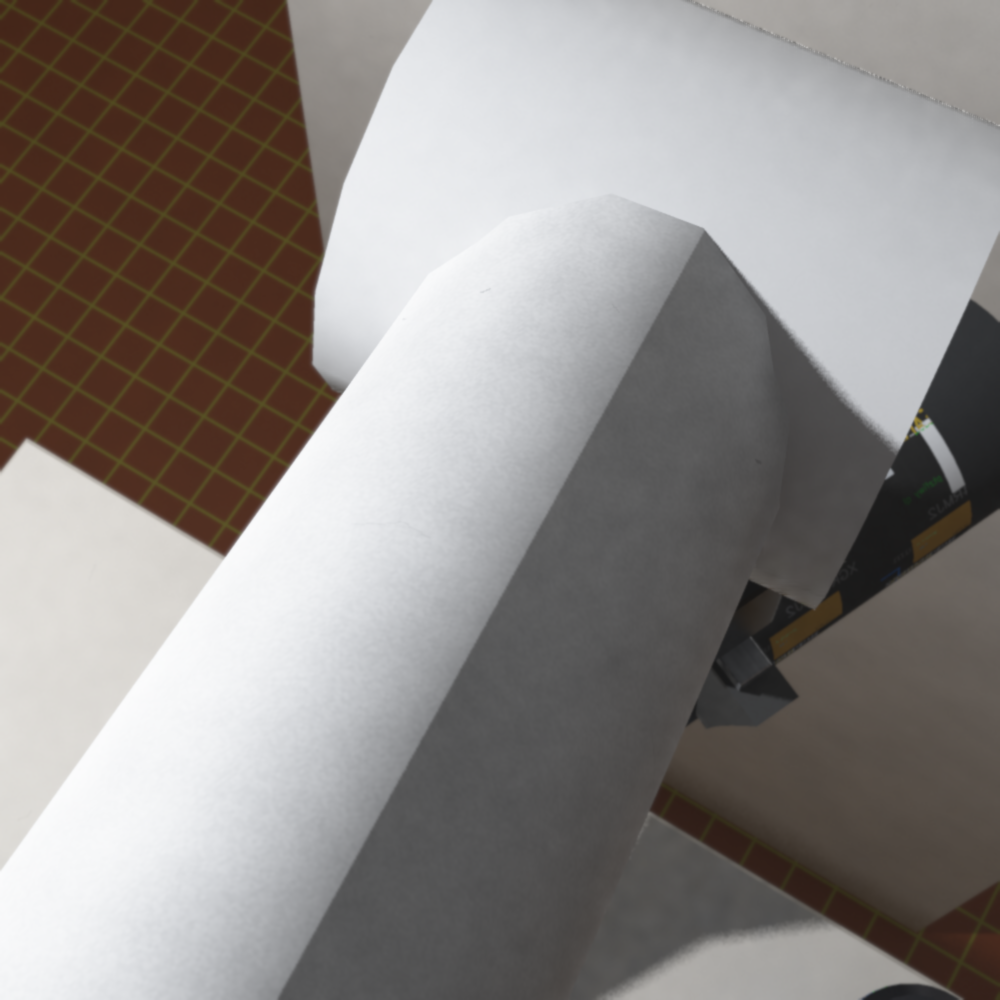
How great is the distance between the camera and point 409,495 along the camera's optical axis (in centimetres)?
25.3

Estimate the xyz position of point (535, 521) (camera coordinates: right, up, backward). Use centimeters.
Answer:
(0.5, -0.3, -25.3)

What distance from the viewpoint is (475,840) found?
0.734 ft

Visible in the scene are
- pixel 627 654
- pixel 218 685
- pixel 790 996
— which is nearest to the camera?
pixel 218 685

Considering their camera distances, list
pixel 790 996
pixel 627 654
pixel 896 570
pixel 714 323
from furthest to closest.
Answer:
pixel 790 996 → pixel 896 570 → pixel 714 323 → pixel 627 654

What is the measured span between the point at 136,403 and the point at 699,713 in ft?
3.895

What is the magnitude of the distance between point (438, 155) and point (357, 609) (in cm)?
10.3

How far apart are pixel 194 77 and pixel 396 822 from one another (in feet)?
5.524

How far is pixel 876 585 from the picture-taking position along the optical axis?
1.943 ft

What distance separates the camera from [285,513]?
0.863 ft

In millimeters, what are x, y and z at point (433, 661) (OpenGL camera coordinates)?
(-9, -21, -234)

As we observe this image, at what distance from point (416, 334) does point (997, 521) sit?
1.970 ft

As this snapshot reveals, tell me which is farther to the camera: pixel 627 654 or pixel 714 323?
pixel 714 323

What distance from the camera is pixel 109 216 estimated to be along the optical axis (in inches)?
68.88

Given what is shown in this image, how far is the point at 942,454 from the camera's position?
1.902 ft

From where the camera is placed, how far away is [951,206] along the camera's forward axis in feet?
0.988

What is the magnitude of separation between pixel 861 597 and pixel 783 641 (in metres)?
0.032

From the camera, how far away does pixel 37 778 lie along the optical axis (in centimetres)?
70.8

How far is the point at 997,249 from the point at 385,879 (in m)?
0.509

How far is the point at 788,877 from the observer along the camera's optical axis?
5.002ft

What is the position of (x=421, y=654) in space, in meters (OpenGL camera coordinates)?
(-0.010, -0.020, -0.235)

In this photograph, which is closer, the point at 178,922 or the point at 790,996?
the point at 178,922

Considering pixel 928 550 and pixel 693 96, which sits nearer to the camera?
pixel 693 96
